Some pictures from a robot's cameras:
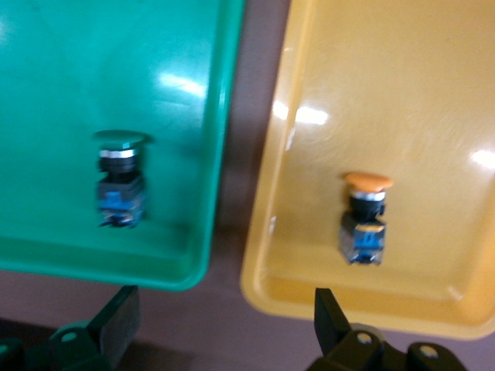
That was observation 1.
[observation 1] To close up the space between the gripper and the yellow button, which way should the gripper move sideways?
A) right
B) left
A
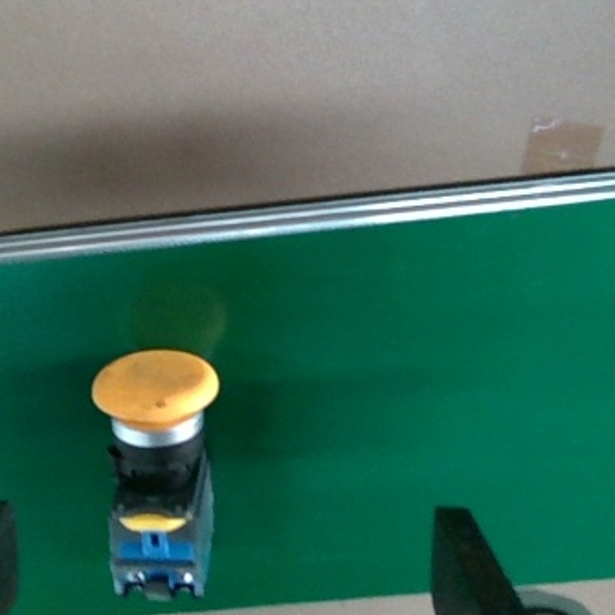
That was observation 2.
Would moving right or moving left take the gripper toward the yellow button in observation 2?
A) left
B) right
A
